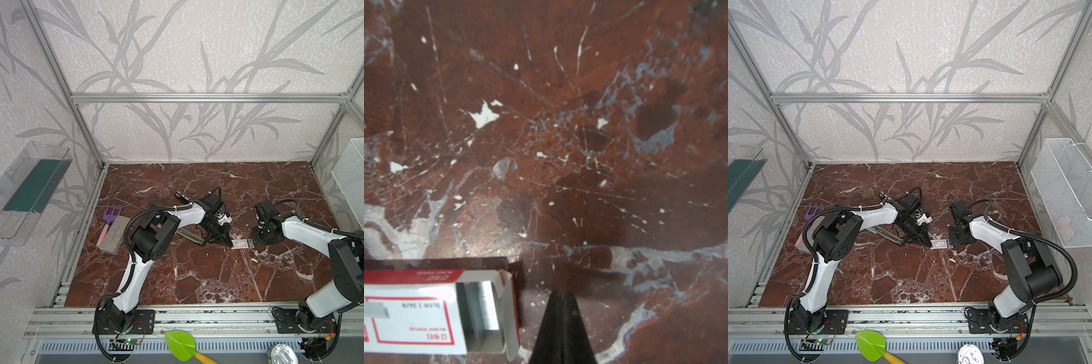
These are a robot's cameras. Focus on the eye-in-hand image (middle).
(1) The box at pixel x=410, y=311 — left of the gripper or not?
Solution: yes
